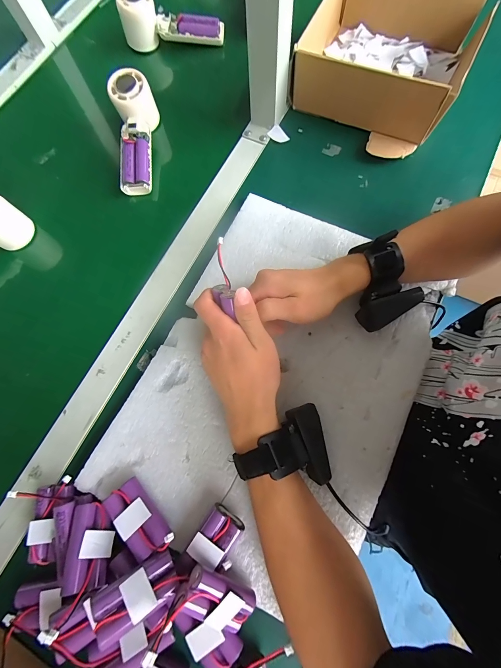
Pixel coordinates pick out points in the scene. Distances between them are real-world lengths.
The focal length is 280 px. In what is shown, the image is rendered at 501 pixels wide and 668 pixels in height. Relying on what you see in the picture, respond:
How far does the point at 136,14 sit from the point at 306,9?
0.784 meters

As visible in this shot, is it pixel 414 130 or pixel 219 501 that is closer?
pixel 219 501

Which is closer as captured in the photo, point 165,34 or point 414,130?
point 414,130

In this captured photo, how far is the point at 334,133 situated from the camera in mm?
405

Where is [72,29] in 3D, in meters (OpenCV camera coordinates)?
(-0.319, -0.545, 0.494)

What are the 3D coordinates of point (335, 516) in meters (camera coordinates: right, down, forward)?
(0.084, 0.181, 0.273)

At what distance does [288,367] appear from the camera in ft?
1.041

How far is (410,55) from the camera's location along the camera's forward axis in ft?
1.346

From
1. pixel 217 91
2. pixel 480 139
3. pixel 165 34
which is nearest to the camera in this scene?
pixel 480 139

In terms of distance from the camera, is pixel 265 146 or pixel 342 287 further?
pixel 265 146

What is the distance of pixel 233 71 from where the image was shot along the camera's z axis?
0.502m

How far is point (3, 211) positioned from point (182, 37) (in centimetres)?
40.4

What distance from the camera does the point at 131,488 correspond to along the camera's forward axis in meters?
0.271

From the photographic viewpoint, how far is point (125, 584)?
0.229m

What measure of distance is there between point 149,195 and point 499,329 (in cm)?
44.0

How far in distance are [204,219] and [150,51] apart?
1.198 feet

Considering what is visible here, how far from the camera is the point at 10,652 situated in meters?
0.245

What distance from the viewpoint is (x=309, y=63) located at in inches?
13.93

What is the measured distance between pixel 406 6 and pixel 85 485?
770mm

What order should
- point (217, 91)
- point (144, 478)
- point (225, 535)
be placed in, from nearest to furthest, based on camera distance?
point (225, 535) < point (144, 478) < point (217, 91)

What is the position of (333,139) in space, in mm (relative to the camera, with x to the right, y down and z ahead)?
(120, -282, 401)

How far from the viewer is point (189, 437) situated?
0.299m

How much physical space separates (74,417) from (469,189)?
1.881ft
